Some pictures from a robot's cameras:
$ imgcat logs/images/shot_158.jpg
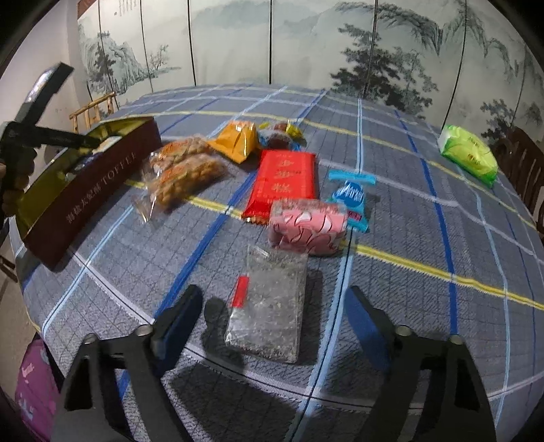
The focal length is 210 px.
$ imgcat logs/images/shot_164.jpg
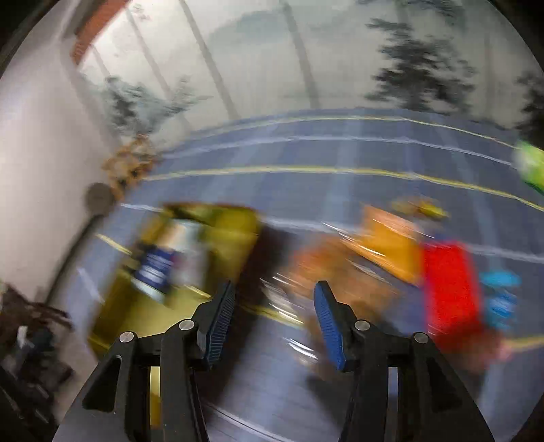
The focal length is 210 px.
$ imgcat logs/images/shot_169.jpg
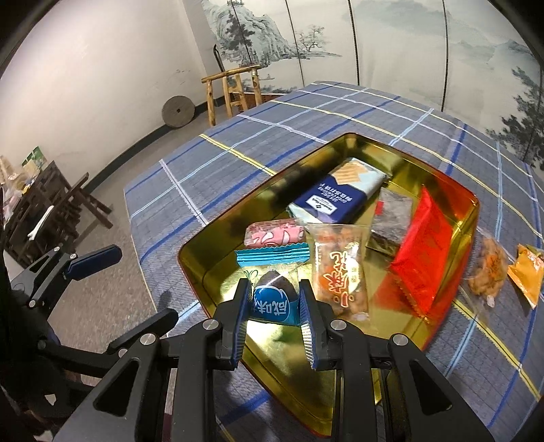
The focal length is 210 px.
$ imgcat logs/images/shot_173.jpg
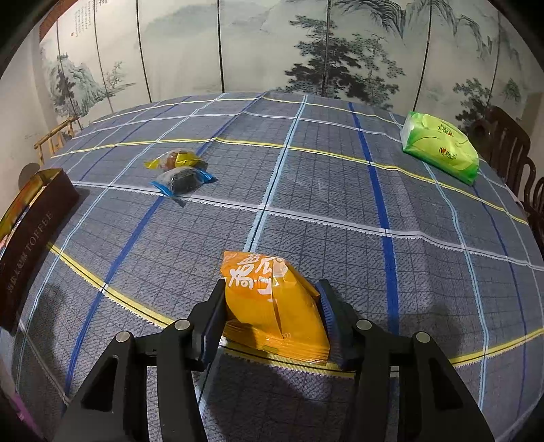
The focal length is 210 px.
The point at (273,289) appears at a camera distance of 0.088 m.
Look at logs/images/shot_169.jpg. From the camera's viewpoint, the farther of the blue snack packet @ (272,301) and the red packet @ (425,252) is the red packet.
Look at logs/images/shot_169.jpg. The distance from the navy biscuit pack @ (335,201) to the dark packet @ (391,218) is 0.059 m.
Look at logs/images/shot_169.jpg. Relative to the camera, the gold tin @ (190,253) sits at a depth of 0.167 m.
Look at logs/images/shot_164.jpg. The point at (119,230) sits 0.395 m from the camera.
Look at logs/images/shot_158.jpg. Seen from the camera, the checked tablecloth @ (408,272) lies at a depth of 0.137 m.
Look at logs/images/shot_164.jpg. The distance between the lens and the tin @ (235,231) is 0.261 m.
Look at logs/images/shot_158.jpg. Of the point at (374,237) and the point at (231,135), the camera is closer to the point at (374,237).
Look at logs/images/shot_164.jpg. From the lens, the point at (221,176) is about 0.378 m away.
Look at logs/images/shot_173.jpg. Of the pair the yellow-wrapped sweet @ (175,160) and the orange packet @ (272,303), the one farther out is the yellow-wrapped sweet.
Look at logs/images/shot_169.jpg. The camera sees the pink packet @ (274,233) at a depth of 0.170 m.
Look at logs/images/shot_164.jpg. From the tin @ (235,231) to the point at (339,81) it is 0.923 m.
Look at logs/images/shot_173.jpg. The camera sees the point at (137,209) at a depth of 0.173 m.
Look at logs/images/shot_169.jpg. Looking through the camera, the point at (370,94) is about 0.439 m away.
